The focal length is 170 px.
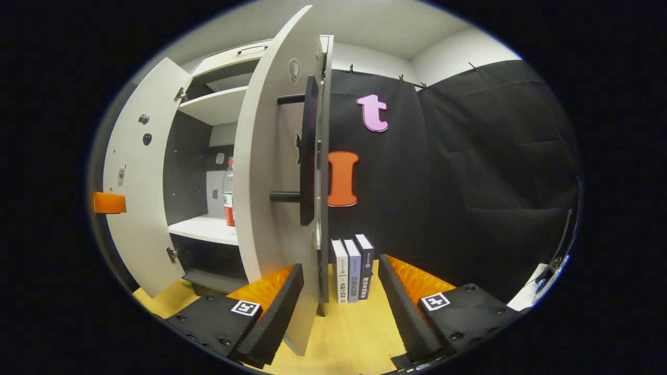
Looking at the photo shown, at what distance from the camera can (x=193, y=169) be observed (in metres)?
0.476

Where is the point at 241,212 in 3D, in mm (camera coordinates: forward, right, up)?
(111, -70, -18)

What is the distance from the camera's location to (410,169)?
89.4 cm

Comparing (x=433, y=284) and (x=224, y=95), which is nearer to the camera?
(x=433, y=284)

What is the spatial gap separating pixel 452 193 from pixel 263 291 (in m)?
1.014

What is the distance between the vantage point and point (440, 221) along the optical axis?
0.842 meters

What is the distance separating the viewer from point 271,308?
69 mm

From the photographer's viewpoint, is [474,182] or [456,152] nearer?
[474,182]

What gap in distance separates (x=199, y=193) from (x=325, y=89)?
25.41 inches

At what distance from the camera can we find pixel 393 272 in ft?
0.354

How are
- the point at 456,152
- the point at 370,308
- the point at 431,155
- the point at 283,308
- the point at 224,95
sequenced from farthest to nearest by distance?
the point at 431,155, the point at 456,152, the point at 370,308, the point at 224,95, the point at 283,308

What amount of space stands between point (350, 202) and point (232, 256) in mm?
657

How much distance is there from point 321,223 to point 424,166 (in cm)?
83.7

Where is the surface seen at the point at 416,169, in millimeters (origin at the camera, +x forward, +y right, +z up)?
(897, 487, 148)

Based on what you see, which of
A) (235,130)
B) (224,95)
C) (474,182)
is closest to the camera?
(224,95)

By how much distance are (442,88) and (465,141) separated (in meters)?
0.474

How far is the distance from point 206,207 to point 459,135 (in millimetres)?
1387

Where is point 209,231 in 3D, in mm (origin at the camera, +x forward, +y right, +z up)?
(367, -361, -131)

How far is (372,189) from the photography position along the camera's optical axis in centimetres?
87.8

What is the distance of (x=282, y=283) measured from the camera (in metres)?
0.106

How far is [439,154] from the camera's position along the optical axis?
0.852 metres

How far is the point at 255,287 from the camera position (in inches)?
3.57

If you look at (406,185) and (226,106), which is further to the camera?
(406,185)
